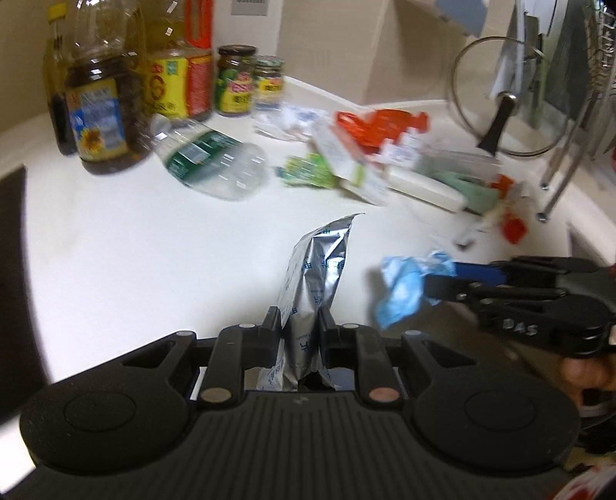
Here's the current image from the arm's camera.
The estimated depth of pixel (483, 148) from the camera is 22.9 inches.
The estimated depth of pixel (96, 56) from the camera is 8.0 inches.
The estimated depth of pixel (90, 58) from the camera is 7.9 inches.
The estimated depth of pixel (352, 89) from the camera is 16.3 inches.
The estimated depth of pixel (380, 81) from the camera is 16.1 inches.
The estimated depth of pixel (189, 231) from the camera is 10.3 inches.
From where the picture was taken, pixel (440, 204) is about 13.2 inches away.
